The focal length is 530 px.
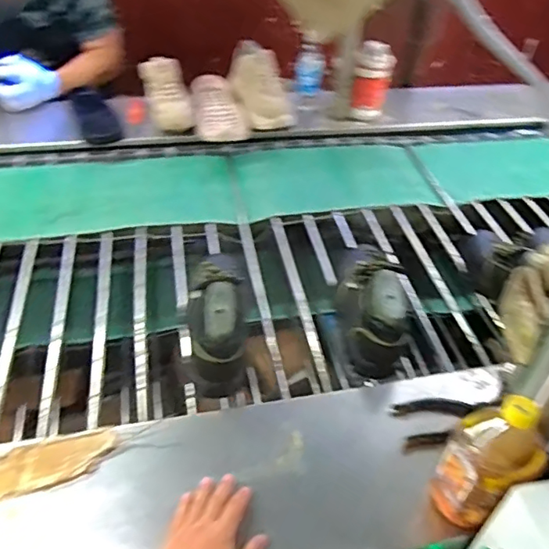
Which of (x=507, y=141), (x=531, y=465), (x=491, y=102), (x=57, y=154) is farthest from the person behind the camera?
(x=491, y=102)

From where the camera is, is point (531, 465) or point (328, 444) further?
point (328, 444)

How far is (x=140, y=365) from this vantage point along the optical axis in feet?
2.855

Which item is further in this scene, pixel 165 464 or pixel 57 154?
pixel 57 154

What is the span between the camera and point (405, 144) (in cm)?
155.6

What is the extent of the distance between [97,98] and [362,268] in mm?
1111

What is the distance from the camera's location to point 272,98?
1.493 m

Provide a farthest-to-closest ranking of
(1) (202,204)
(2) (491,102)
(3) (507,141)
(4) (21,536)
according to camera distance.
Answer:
1. (2) (491,102)
2. (3) (507,141)
3. (1) (202,204)
4. (4) (21,536)

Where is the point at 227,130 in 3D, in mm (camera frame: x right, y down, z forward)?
(-122, -384, 1429)

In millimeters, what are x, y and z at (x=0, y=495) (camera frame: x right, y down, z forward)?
(-342, 277, 671)

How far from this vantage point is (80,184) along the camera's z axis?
4.378 ft

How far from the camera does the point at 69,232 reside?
1191 millimetres

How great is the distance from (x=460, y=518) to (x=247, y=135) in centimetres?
112.7

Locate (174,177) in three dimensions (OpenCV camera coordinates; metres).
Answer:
(-0.250, -0.242, 1.351)

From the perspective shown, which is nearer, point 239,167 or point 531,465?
point 531,465

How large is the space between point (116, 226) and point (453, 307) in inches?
29.46

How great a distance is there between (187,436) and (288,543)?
19.9cm

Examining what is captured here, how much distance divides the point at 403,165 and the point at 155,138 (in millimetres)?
678

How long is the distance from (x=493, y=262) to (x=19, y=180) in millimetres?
1105

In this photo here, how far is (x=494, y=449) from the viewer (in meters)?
0.557

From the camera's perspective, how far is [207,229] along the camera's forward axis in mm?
1183

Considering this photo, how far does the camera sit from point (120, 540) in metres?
0.643

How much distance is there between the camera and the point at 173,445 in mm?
718
